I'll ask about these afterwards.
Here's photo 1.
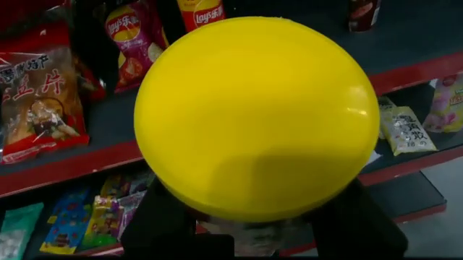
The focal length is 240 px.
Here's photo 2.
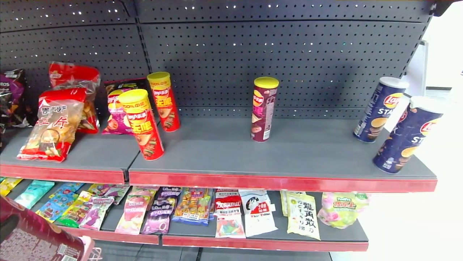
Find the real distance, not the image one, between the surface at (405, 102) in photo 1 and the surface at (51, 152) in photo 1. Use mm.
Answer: Approx. 1089 millimeters
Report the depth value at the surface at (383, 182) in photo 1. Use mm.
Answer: Approx. 1116 millimeters
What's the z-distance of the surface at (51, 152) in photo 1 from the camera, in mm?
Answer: Approx. 437 millimeters
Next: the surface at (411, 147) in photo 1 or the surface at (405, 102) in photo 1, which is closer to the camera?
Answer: The surface at (411, 147) in photo 1
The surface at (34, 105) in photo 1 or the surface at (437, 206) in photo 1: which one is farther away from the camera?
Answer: The surface at (437, 206) in photo 1
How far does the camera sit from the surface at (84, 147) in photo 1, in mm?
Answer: Approx. 432 millimeters
